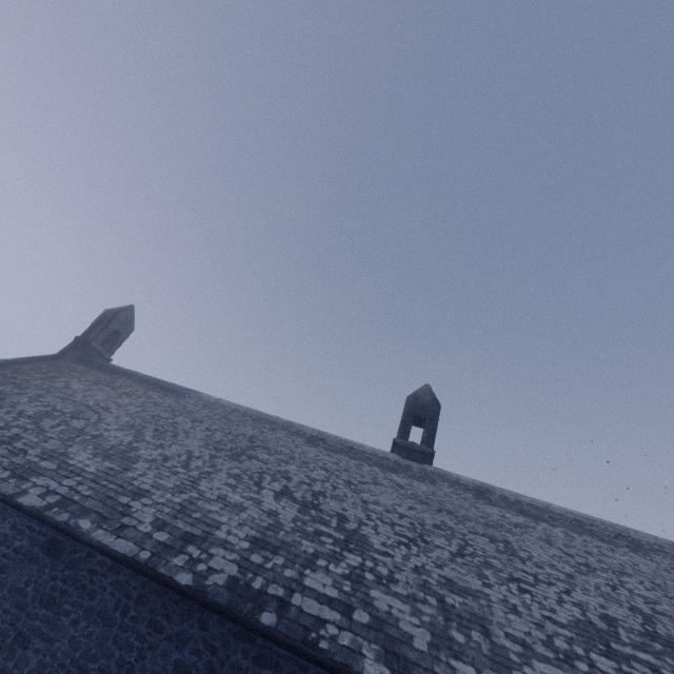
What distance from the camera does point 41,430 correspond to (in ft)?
38.2

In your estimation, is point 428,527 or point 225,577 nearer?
point 225,577

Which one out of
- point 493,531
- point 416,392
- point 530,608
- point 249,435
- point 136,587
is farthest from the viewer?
point 416,392

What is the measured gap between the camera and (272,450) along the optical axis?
13.4m

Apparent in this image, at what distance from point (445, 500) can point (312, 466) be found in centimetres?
513

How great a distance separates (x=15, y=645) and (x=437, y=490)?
12.2 metres

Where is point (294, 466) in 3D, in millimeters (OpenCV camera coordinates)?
(-1595, 4824, 12602)

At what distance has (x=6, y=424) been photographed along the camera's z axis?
11.6 meters

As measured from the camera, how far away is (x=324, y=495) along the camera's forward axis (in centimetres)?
1116

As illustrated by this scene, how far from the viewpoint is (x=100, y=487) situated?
9.48m

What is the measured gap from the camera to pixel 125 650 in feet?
21.9

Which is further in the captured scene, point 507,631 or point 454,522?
point 454,522

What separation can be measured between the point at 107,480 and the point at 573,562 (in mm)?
14134

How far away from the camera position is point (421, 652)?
6645 millimetres

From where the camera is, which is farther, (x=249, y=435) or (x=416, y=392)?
(x=416, y=392)

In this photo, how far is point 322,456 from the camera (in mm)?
13836

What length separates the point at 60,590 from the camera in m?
7.37

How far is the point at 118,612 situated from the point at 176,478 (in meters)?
3.68

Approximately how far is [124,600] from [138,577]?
43cm

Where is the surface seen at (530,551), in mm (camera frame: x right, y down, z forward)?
(5999, 6653, 10461)

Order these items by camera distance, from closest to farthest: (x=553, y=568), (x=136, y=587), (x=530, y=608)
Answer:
1. (x=136, y=587)
2. (x=530, y=608)
3. (x=553, y=568)

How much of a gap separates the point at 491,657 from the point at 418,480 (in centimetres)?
677

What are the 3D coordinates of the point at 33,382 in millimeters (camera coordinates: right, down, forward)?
(-13580, 2048, 15062)
